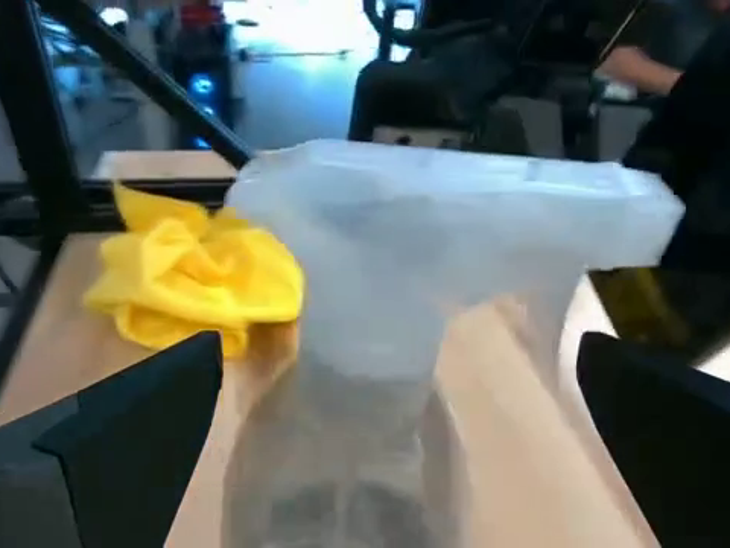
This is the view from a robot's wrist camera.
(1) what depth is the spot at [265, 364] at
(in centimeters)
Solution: 37.4
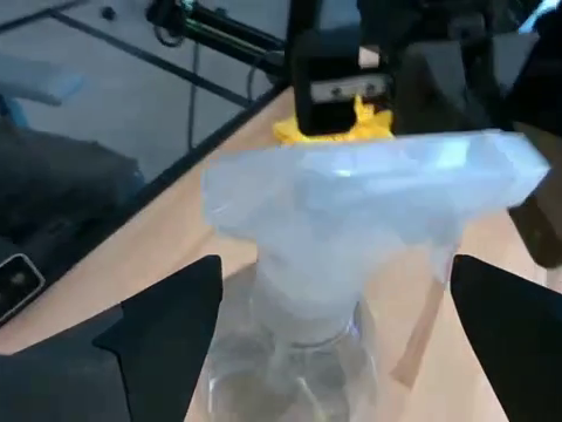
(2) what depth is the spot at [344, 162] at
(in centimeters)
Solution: 7.3
